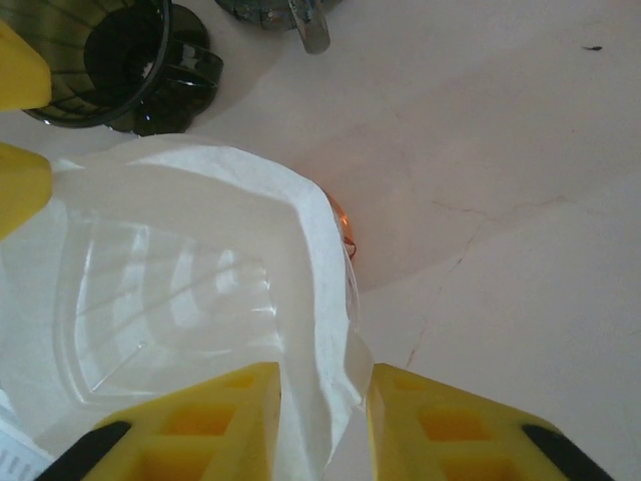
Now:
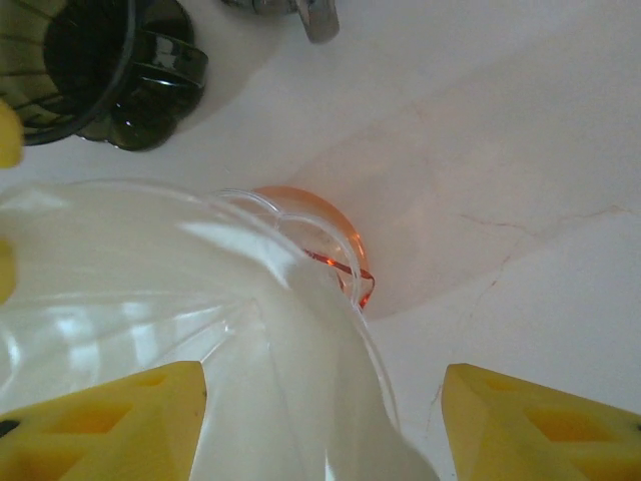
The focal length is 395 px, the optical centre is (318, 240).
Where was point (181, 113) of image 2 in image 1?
[196, 110]
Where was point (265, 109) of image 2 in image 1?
[268, 108]
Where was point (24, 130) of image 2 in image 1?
[72, 116]
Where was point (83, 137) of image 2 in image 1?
[110, 127]
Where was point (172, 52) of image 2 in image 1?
[195, 57]
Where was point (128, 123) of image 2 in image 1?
[148, 118]
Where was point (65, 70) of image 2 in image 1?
[100, 70]
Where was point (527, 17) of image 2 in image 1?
[488, 37]
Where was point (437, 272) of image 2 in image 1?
[411, 250]
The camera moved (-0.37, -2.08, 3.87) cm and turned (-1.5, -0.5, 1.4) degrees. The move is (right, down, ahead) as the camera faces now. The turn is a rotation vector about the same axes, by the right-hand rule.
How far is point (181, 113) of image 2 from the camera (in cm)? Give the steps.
In image 1: (196, 110)
Lens distortion: small
Without the rotation = (196, 110) rotated by (1.5, 0.5, -1.4) degrees = (195, 102)
Disparity in x = 195 - 181 = 14 px
Pixels from centre = 195 - 318 = -123 px
Depth = (focal length * move right - pixels from centre * move ahead) / disparity = (395 * (-0.37) - (-123) * 3.87) / 14 = (-146.15 - (-476.01)) / 14 = 329.86 / 14 = 23.6 cm
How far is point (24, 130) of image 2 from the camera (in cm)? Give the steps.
In image 1: (72, 116)
Lens distortion: small
Without the rotation = (72, 116) rotated by (1.5, 0.5, -1.4) degrees = (72, 111)
Disparity in x = 72 - 24 = 48 px
Pixels from centre = 72 - 318 = -246 px
Depth = (focal length * move right - pixels from centre * move ahead) / disparity = (395 * (-0.37) - (-246) * 3.87) / 48 = (-146.15 - (-952.02)) / 48 = 805.87 / 48 = 16.8 cm
